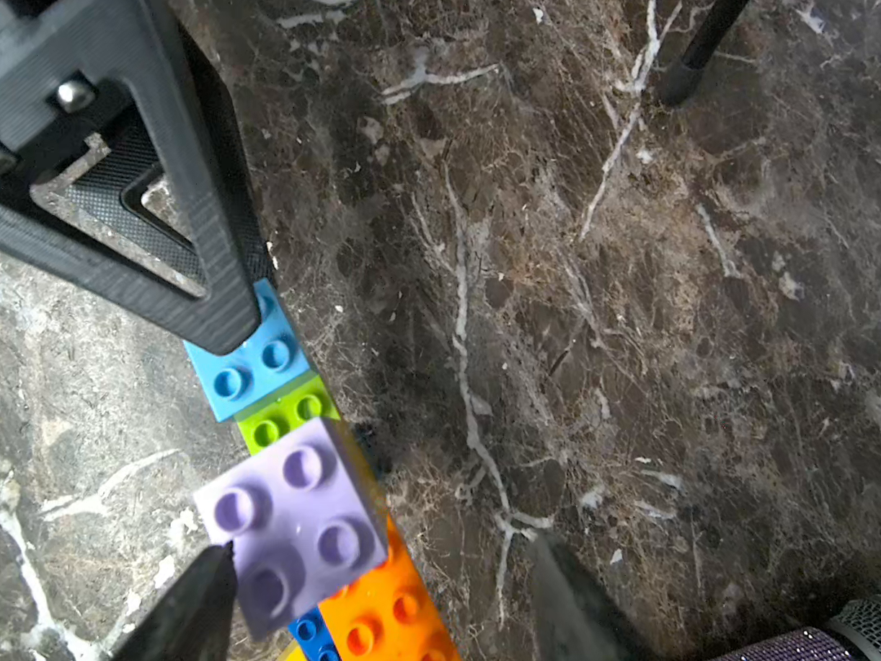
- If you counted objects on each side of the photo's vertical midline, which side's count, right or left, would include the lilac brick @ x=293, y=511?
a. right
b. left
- b
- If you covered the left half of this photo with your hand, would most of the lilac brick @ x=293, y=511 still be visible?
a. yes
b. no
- b
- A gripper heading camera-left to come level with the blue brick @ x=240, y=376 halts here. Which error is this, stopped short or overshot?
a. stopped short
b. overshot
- a
